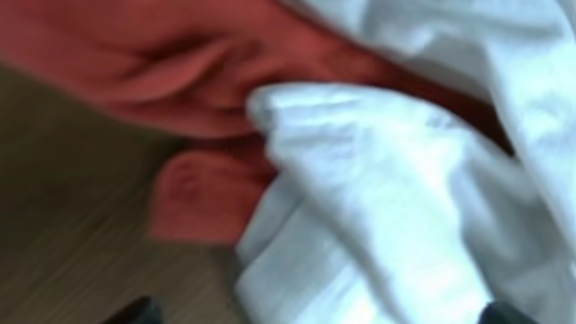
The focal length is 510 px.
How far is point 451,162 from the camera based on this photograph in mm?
148

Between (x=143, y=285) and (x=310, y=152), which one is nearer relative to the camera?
(x=310, y=152)

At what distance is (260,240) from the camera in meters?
0.155

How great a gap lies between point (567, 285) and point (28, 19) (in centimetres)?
17.0

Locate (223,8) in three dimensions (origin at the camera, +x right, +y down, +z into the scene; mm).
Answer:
(-18, -44, 146)

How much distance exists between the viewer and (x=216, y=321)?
16.8 centimetres

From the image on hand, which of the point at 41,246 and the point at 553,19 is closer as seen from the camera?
the point at 553,19

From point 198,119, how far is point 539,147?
0.097 m

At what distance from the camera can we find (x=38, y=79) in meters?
0.152

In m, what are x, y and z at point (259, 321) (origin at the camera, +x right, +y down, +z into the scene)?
(-0.009, 0.049, 0.160)

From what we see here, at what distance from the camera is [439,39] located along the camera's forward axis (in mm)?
140

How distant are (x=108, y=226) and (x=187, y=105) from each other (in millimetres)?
46

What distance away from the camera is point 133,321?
3.30 inches

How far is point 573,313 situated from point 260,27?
125 mm

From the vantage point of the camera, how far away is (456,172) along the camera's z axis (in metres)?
0.149

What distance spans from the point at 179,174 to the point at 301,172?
0.037 m

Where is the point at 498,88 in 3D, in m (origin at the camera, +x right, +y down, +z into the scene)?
(0.059, -0.020, 0.137)

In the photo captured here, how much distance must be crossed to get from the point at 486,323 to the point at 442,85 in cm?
8.0

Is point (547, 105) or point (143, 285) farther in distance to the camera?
point (143, 285)

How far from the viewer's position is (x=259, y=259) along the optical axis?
156 millimetres

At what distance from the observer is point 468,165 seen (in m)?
0.148
